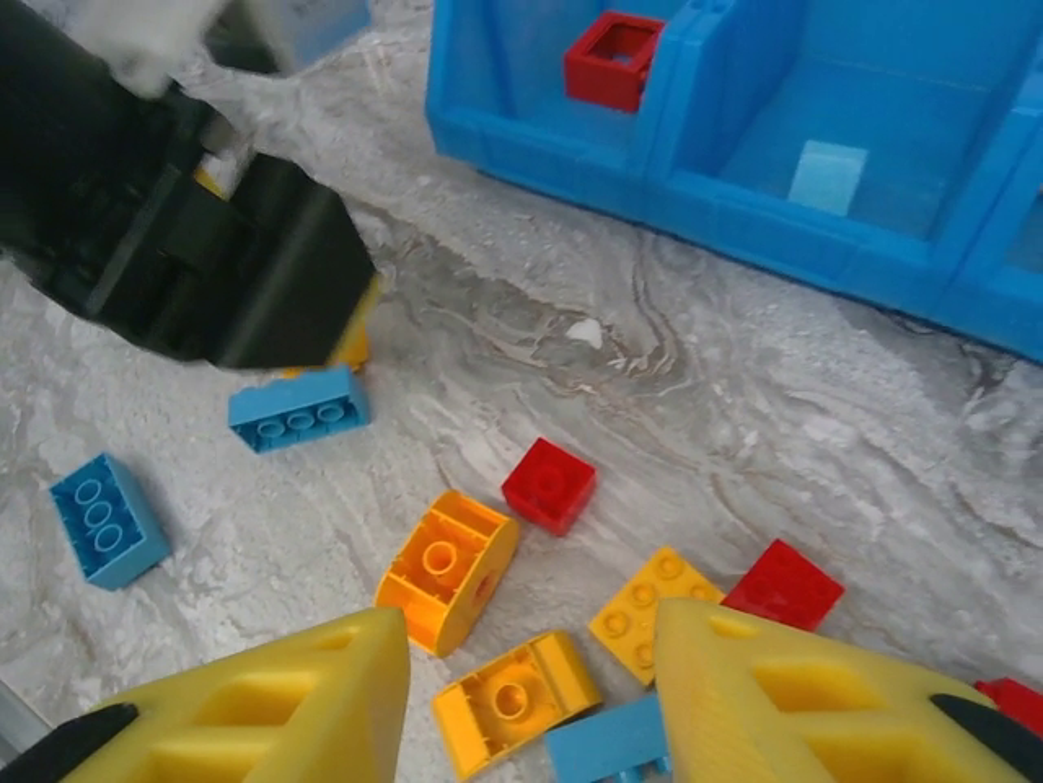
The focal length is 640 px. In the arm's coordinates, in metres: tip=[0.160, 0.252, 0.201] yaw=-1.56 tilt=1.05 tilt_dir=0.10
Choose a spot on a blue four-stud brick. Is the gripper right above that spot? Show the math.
Blue four-stud brick: pixel (110, 522)
Going straight down, the gripper lands at: (598, 746)
Gap right in the picture ≈ -0.228 m
Gap up in the picture ≈ 0.100 m
Picture right, in the arm's axes = (cos(yaw), sin(yaw)) = (cos(-1.56), sin(-1.56)) = (0.011, -1.000)
Picture up, in the arm's axes = (-sin(yaw), cos(yaw)) = (1.000, 0.011)
Move = gap right × picture right + gap up × picture up = -0.228 × (0.011, -1.000) + 0.100 × (1.000, 0.011) = (0.097, 0.229) m
Goal = tip + move = (0.160, 0.252) + (0.097, 0.229) = (0.257, 0.481) m
Length of the move = √(0.097² + 0.229²) = 0.249 m
Lined up (within 0.02 m)? 0.249 ≥ 0.02, so no
